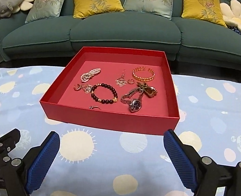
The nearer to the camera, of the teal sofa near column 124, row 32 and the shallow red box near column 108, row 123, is the shallow red box.
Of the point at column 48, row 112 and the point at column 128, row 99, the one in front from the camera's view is the point at column 48, row 112.
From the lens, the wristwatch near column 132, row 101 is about 28 cm away.
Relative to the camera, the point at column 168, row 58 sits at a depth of 92 cm.
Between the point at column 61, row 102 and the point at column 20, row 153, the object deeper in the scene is the point at column 61, row 102.
